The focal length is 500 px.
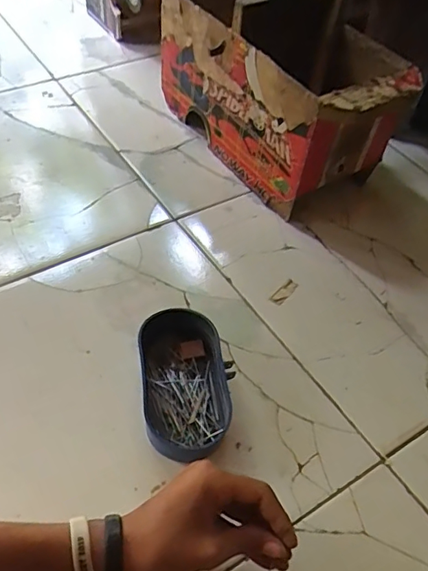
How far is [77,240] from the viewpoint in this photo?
2.108ft

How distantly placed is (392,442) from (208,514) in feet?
0.777

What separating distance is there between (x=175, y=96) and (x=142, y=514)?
648 mm

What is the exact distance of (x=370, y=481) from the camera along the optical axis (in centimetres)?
47.1

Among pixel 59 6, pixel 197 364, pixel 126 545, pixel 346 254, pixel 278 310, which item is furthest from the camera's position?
pixel 59 6

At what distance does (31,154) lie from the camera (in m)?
0.741

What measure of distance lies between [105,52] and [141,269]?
54.4 centimetres

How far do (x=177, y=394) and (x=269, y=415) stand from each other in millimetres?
98

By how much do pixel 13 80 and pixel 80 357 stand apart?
575mm

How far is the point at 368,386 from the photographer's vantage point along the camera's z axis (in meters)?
0.540

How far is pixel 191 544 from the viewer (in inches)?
13.53

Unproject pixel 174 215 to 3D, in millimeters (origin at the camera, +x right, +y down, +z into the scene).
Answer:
(-54, -94, 696)

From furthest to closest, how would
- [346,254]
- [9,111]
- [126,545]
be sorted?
[9,111]
[346,254]
[126,545]

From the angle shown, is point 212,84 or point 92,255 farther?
point 212,84

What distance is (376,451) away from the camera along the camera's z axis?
49.2 centimetres

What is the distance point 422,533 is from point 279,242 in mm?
379

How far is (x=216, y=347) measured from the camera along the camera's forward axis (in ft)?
1.677

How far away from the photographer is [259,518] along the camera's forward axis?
1.247ft

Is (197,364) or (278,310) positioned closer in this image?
(197,364)

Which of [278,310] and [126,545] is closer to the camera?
[126,545]

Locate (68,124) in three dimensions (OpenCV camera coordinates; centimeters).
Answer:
(-22.6, -24.8, 79.7)

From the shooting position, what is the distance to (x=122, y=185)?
0.720 meters

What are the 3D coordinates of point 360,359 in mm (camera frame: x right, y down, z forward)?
(165, 84, 563)
